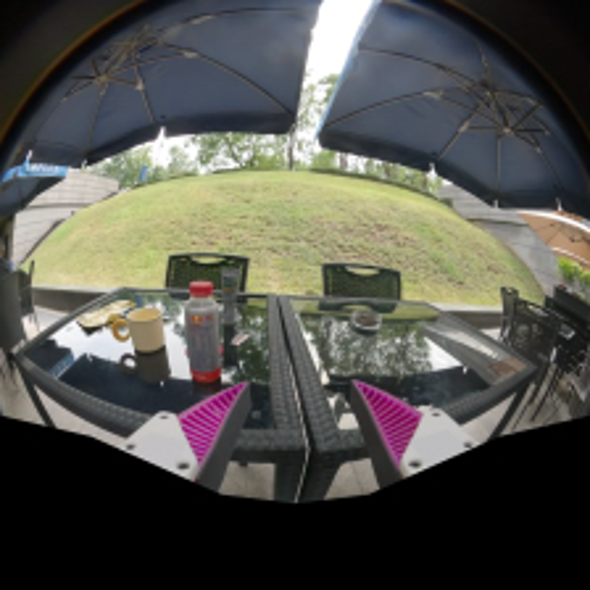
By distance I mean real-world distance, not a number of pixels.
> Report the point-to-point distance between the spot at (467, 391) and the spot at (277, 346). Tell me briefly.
Roughly 47.2 cm in a straight line.
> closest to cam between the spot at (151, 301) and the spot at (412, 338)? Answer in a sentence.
The spot at (412, 338) is the nearer one.
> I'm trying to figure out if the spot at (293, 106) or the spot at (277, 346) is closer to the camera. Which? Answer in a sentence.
Pretty sure it's the spot at (277, 346).
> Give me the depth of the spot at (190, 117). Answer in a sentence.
I'd say 133.5 cm.
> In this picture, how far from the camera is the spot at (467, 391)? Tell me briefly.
Approximately 36.4 cm.
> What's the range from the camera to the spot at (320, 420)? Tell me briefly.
Close to 31.5 cm.
